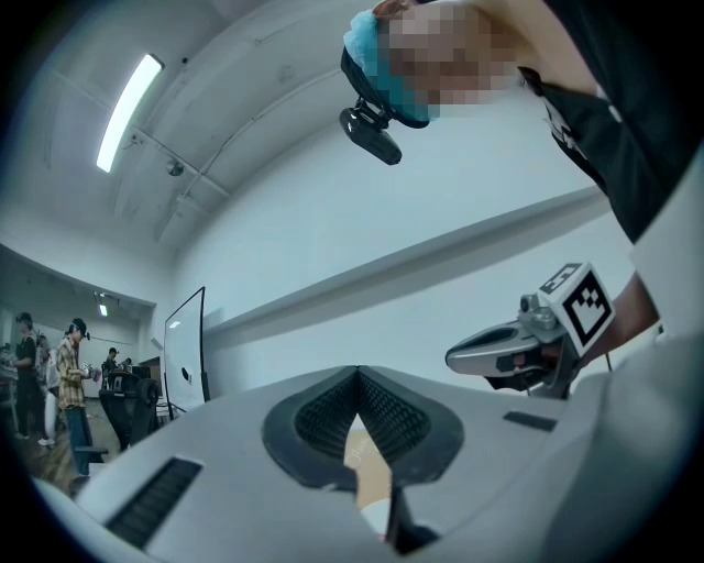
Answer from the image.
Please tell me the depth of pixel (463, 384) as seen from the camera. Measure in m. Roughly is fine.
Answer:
0.56 m
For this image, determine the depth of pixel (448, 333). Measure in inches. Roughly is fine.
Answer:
25 in
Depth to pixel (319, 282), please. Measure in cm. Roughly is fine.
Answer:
76 cm
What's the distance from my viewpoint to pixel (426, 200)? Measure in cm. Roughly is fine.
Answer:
68 cm
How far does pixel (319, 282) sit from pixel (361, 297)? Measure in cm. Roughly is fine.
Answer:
22 cm
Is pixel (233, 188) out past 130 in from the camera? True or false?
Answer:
False
